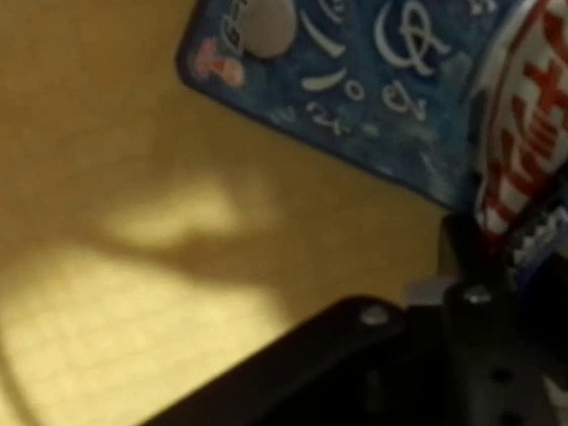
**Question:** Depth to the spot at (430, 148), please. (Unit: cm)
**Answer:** Maybe 14.3 centimeters.

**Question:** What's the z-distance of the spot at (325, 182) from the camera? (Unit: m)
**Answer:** 0.177 meters from the camera.

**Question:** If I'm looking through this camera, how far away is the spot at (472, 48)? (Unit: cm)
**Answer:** The camera is 12.3 centimeters from the spot at (472, 48).

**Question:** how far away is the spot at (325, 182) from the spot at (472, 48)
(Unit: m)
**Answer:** Around 0.062 meters, point to point.

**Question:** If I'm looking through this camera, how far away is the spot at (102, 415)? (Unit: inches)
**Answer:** That's 8.2 inches.

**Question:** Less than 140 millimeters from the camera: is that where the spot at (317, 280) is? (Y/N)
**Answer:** N.

